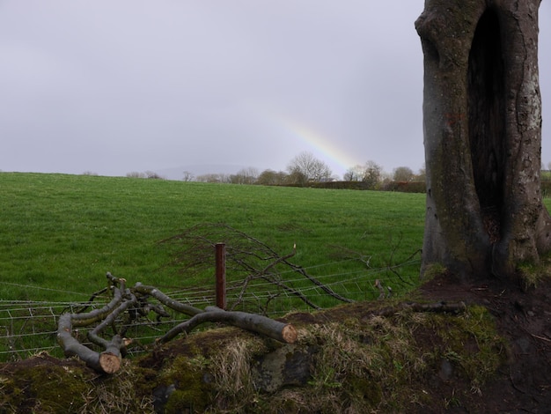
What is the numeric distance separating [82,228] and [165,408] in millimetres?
11597

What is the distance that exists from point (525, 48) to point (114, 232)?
1126 centimetres

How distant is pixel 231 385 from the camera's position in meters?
2.79

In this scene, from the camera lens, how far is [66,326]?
127 inches

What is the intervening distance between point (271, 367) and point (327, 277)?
5.54m

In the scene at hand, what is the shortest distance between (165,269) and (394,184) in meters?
44.2

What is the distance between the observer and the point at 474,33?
503 cm

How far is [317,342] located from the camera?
10.3ft

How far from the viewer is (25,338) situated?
5.45 m

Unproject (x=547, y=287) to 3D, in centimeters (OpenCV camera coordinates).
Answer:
(268, 79, 439)

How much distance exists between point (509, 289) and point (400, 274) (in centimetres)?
442

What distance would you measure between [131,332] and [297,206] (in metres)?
16.0

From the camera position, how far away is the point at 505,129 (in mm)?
4645

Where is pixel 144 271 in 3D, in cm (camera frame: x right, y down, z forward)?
(-264, 131, 899)

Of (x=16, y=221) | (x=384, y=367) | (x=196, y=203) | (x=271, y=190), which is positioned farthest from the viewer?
(x=271, y=190)

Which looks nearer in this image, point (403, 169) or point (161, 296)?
point (161, 296)

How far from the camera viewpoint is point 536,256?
4.51m

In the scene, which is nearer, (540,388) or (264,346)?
(264,346)

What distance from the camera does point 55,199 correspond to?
19141mm

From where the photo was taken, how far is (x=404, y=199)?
101 feet

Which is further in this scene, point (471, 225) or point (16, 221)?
point (16, 221)

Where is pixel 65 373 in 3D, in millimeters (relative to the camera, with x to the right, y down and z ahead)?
(-1183, 940, 2512)

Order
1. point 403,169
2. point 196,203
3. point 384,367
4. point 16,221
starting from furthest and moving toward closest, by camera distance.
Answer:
1. point 403,169
2. point 196,203
3. point 16,221
4. point 384,367
